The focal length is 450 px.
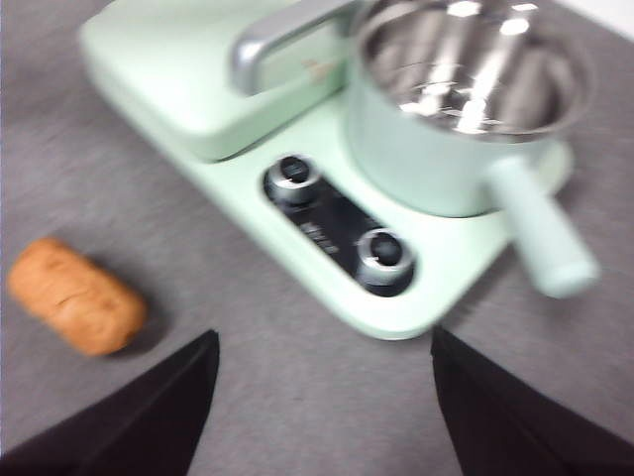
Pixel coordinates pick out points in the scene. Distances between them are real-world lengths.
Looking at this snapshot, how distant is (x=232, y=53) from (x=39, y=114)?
0.739 ft

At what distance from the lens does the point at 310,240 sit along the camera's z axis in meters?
0.307

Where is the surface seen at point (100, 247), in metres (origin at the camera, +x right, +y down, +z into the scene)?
(-0.175, 0.009, 0.350)

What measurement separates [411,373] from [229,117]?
225 mm

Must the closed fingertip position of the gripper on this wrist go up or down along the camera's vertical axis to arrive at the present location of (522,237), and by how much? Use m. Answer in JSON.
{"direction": "up", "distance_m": 0.029}

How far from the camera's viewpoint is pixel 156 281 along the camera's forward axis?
1.116 feet

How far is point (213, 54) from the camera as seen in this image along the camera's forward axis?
35.0 centimetres

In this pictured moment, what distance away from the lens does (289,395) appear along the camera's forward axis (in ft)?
1.001

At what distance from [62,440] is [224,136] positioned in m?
0.272

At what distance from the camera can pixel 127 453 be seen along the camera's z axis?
77 mm

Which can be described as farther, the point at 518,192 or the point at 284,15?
the point at 284,15

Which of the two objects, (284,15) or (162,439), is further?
(284,15)

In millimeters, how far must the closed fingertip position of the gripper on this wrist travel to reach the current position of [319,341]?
209

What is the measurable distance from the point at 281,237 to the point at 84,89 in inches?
11.17

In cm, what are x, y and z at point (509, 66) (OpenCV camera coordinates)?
(13.8, -12.6, 33.5)

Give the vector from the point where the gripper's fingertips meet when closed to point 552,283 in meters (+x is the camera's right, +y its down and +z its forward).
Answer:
(0.121, -0.005, 0.118)

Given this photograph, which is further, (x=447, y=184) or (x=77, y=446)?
(x=447, y=184)

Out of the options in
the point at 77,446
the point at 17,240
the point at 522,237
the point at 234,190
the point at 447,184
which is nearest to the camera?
the point at 77,446

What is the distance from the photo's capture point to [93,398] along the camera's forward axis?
29.2 centimetres

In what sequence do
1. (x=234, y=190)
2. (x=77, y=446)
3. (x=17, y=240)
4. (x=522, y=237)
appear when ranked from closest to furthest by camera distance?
(x=77, y=446), (x=522, y=237), (x=234, y=190), (x=17, y=240)

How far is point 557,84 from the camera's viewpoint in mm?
311

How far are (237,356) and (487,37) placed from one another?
299 mm

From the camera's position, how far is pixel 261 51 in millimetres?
312

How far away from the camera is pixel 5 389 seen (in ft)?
0.950

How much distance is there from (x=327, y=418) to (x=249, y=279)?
0.388ft

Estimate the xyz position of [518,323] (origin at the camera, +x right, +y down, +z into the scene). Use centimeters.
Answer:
(15.2, 6.8, 35.2)

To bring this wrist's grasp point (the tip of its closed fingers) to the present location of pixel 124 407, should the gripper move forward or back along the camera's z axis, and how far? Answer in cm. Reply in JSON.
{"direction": "back", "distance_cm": 4.1}
